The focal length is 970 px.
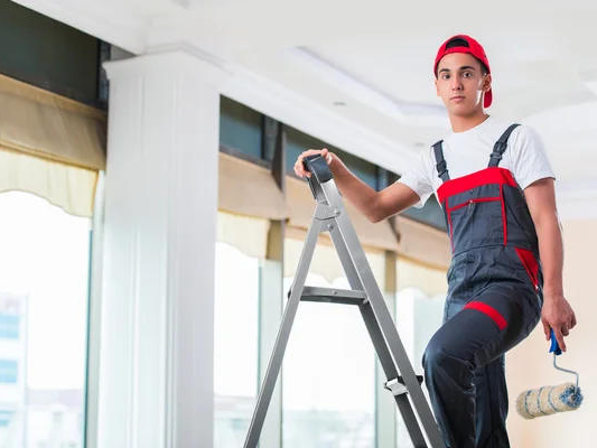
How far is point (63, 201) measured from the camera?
4.30 metres

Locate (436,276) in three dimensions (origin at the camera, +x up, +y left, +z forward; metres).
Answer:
(-0.44, -1.16, 8.20)

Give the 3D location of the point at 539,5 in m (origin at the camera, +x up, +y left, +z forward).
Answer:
(0.96, -1.06, 4.27)

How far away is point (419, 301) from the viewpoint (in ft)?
26.2

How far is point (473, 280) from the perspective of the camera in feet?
7.32

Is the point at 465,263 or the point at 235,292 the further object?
the point at 235,292

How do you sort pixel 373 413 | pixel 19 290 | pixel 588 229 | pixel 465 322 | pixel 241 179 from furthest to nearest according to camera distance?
pixel 588 229
pixel 373 413
pixel 241 179
pixel 19 290
pixel 465 322

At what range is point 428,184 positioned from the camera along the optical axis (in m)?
2.49

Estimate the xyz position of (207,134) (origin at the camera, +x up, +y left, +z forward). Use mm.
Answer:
(420, 427, 4574)

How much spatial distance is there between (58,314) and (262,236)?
1636 mm

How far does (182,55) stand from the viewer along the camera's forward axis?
4402mm

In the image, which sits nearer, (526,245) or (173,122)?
(526,245)

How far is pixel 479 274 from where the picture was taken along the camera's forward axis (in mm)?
2219

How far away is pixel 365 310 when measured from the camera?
2.39 metres

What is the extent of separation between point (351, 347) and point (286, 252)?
1.19 metres

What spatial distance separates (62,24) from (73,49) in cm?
13

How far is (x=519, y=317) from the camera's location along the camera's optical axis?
7.04 ft

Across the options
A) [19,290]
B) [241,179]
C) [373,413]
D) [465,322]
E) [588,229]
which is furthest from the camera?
[588,229]

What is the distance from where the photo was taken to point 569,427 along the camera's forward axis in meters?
8.32

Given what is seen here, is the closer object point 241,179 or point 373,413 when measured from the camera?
point 241,179

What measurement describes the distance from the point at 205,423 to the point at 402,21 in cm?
204

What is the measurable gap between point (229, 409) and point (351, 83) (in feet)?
6.60

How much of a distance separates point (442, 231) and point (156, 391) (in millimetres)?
4486
